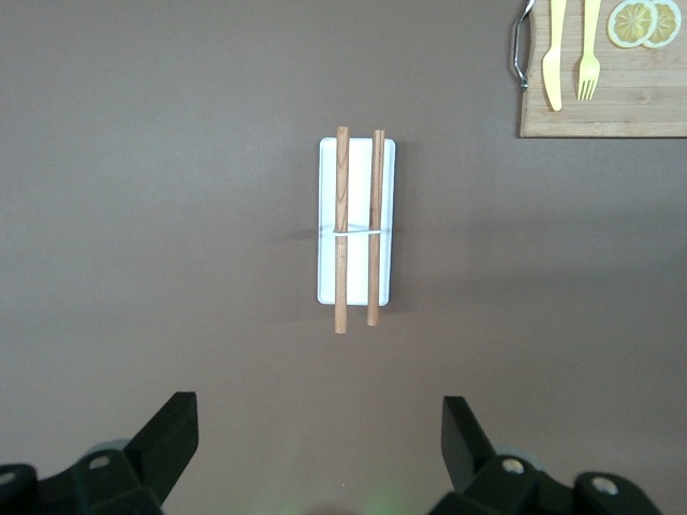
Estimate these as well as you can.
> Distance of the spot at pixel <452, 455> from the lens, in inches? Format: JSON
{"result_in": 5.4}
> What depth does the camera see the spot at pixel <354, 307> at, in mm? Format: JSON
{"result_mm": 629}
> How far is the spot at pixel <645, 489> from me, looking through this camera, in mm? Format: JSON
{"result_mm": 673}
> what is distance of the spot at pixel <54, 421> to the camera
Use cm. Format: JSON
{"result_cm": 67.1}
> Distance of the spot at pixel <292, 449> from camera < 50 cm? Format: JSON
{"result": false}
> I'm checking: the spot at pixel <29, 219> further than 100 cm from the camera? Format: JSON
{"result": false}
